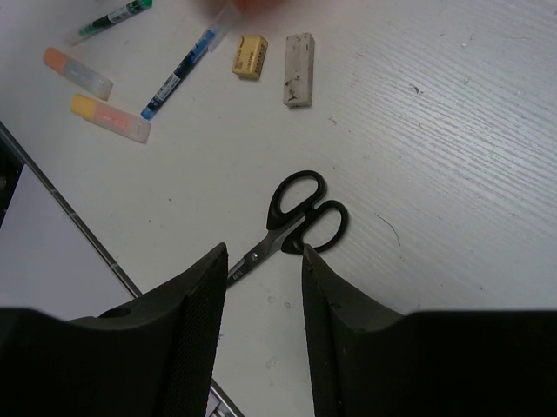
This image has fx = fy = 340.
Operator: Teleop check — nudging the hand 2 inches forward, would it still be short of the scissors at (287, 229)? Return a boolean.
Robot: true
Operator: How far is the green pen at (72, 38) from the end effector fingertips, in inches? Leave out the unit.
Robot: 17.1
Operator: Which way is the scissors at (287, 229), left or right of the gripper jaws?
Robot: right
